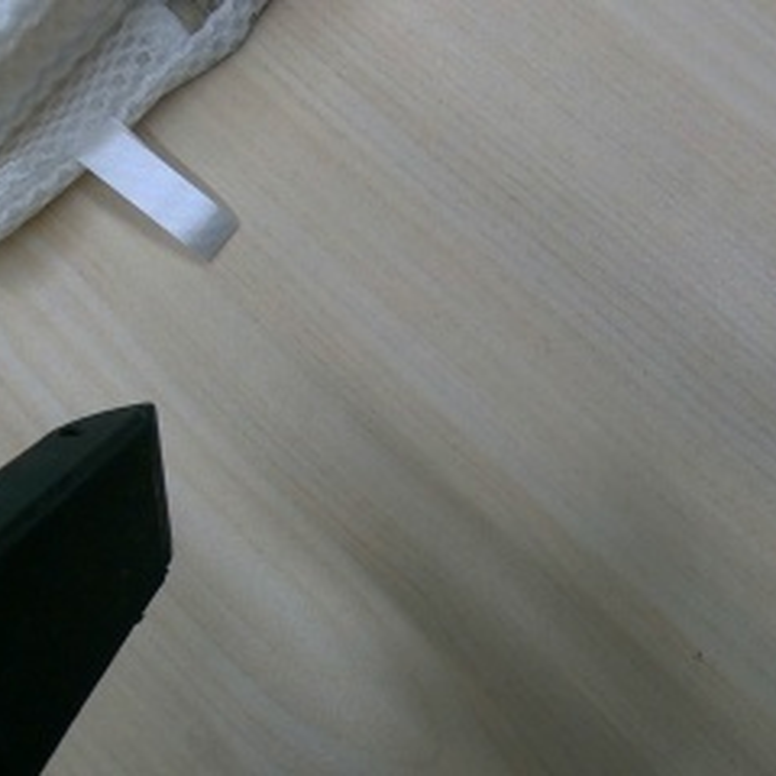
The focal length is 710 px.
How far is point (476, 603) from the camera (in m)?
0.131
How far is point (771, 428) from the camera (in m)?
0.129
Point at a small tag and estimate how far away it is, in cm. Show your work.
Location: (121, 160)
Endpoints: (94, 139), (224, 240)
Size in the image = √((224 - 94)² + (240 - 139)²) = 165 px
True size ≈ 3.2 cm
Distance = focal length · true size / size in the image = 710 · 3.2 / 165 = 13.8 cm
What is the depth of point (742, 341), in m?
0.131
